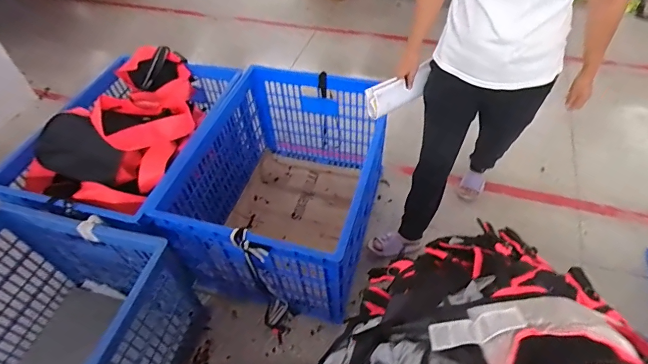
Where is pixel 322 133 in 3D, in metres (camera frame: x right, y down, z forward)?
(-0.008, -0.227, 1.812)

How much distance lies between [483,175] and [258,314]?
3.794 feet

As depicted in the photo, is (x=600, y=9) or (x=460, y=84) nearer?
(x=600, y=9)

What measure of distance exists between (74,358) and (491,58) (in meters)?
1.65

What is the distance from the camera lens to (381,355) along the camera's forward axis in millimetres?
590

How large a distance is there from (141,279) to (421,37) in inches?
41.40

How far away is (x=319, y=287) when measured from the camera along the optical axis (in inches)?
49.76

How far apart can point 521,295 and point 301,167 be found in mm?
1358

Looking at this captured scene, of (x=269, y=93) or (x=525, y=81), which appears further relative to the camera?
(x=269, y=93)

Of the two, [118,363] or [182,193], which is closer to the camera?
[118,363]

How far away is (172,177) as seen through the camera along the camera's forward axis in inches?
48.27

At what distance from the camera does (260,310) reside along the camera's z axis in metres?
1.43

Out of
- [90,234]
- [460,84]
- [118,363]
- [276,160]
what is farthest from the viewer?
[276,160]

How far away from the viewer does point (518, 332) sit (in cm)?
50.8

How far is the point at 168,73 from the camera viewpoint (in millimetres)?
1631

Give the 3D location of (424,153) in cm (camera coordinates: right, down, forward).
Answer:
(36.0, -10.4, 138.4)

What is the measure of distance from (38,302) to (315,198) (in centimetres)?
108.1

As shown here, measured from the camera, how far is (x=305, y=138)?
184.4 cm

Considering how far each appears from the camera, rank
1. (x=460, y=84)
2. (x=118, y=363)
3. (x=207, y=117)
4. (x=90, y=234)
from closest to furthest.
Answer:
(x=118, y=363), (x=90, y=234), (x=460, y=84), (x=207, y=117)

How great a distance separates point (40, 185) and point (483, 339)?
1.52 meters

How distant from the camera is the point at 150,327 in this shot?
1.09 metres

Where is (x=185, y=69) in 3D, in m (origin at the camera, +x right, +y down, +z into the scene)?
(-0.594, -0.485, 1.658)

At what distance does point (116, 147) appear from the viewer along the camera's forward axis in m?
1.24
